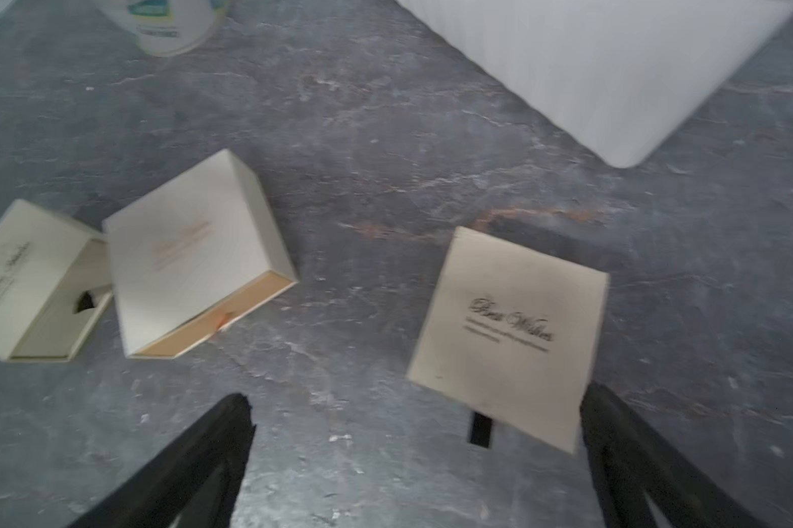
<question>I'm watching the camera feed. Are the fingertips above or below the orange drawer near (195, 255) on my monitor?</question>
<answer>Below</answer>
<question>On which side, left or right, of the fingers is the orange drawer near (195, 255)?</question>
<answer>Left</answer>
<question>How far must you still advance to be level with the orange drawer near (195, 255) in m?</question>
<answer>0.115 metres</answer>
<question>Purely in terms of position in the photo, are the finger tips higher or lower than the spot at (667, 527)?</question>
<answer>Higher</answer>
